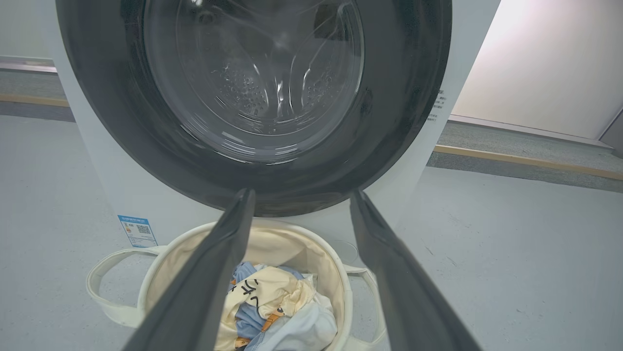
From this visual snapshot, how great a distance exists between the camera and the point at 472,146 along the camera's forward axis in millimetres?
1082

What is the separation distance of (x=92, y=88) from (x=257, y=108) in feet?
0.74

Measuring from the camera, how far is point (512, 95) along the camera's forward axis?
1.23m

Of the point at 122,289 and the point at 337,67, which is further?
the point at 122,289

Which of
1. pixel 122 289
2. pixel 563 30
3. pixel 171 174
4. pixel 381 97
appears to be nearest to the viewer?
pixel 381 97

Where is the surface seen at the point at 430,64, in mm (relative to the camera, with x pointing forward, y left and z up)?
(279, -142, 124)

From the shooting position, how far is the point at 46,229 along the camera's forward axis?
0.60 meters

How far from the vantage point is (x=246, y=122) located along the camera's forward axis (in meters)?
0.41

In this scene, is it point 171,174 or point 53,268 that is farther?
point 53,268

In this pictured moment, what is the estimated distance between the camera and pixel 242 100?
39.7cm

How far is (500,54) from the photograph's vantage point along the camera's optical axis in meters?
1.12

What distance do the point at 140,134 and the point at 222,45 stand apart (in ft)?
0.61

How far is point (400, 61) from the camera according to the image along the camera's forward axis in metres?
0.29

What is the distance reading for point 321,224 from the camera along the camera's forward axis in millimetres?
497

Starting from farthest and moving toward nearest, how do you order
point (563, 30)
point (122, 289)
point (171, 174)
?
point (563, 30) → point (122, 289) → point (171, 174)

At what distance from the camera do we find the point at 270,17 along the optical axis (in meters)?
0.32

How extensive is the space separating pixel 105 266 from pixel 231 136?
297mm

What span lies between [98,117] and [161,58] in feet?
0.43

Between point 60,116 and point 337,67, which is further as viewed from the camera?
point 60,116

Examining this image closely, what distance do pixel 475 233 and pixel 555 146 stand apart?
935mm

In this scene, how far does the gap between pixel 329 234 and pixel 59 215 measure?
764 millimetres

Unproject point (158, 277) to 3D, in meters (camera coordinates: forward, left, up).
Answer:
(0.352, 0.228, -0.162)

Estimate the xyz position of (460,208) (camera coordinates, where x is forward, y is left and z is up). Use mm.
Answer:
(887, -562, -148)
